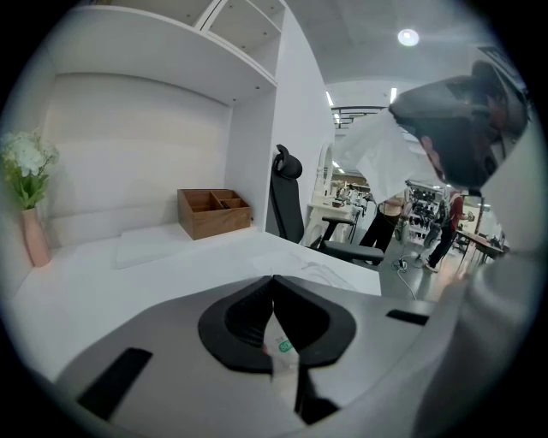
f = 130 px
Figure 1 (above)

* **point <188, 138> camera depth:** 36.6 cm
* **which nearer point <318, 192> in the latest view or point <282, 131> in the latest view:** Point <282, 131> in the latest view
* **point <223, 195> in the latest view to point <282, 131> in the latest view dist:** 62.9 cm
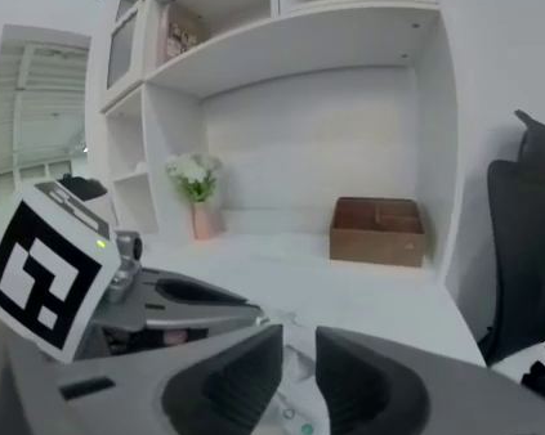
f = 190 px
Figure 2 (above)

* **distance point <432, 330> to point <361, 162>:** 43.9 cm
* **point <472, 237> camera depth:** 39.0 cm
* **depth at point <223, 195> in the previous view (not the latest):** 44.1 cm
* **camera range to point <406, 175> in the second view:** 45.0 cm
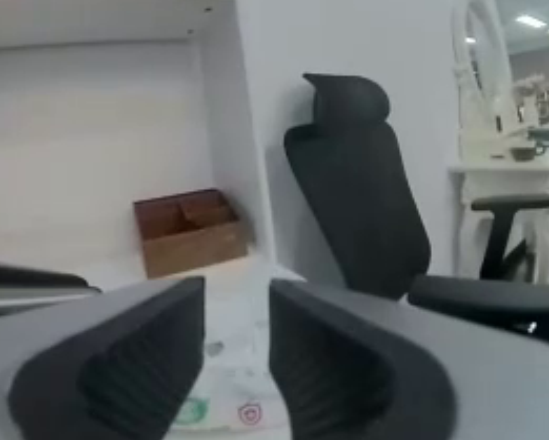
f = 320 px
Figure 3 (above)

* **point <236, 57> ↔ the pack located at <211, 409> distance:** 53.1 cm
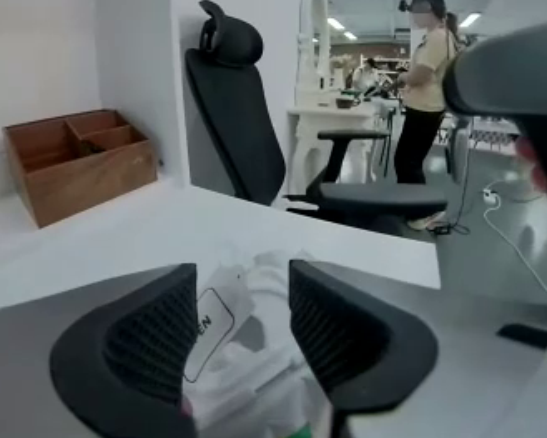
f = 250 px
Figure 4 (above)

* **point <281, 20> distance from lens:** 98.1 cm
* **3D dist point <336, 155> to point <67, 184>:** 91.3 cm
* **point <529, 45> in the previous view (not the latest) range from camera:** 290.1 cm
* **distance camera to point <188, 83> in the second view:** 51.1 cm
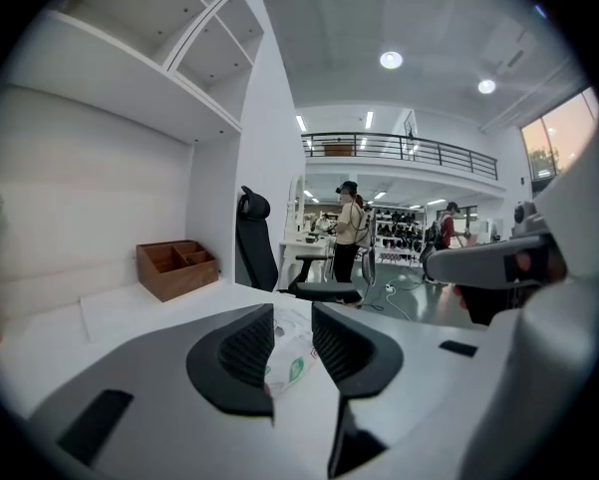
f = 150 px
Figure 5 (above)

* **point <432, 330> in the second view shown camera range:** 18.6 cm
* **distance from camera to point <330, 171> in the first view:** 178.8 cm
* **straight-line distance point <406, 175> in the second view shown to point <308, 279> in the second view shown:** 39.1 cm
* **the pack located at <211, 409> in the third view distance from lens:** 25.7 cm
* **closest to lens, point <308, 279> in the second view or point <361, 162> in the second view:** Point <308, 279> in the second view
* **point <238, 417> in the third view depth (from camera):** 26.0 cm
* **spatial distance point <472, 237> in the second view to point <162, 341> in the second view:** 71.2 cm
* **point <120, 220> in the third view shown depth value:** 67.5 cm
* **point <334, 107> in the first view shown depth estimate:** 306.7 cm
